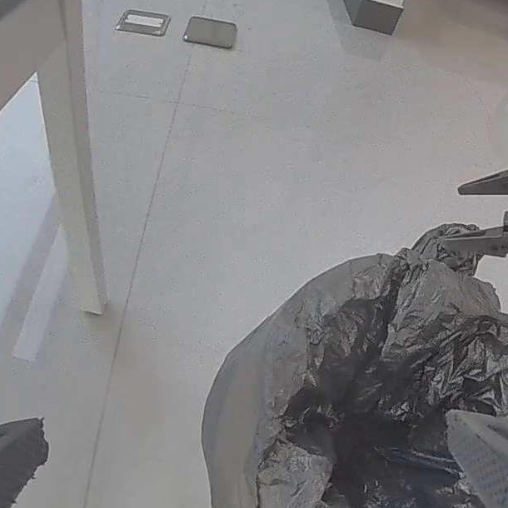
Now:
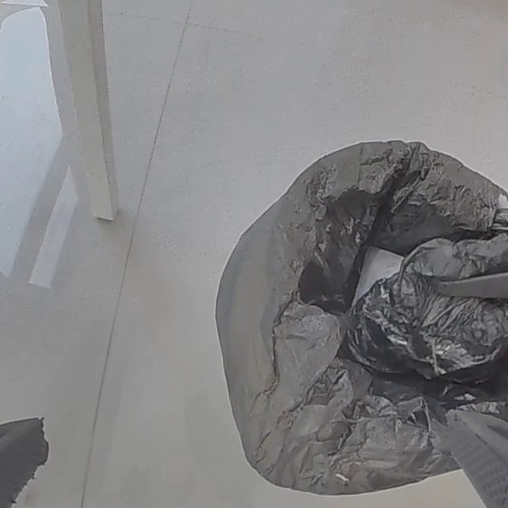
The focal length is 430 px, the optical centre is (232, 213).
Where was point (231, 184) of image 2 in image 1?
[221, 274]
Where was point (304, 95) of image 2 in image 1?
[295, 177]
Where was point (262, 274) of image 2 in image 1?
[249, 409]
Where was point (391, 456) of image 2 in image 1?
out of view
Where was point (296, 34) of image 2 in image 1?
[287, 112]
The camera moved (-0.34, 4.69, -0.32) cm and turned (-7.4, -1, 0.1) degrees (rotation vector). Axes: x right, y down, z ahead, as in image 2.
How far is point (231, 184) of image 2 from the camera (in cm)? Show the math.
In image 1: (221, 274)
Lens distortion: small
Without the rotation = (221, 274) rotated by (7.4, 1, -0.1) degrees = (229, 218)
Parallax in y = 218 - 184 = 34 px
Pixels from centre = 218 - 213 = 5 px
Depth = (focal length * move down - pixels from centre * move ahead) / parallax = (430 * 4.69 - 5 * (-0.32)) / 34 = (2016.7 - (-1.6)) / 34 = 2018.3 / 34 = 59.4 cm
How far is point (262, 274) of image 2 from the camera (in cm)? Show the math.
In image 1: (249, 409)
Lens distortion: too large to triangulate
Depth by eye: about 25.5 cm
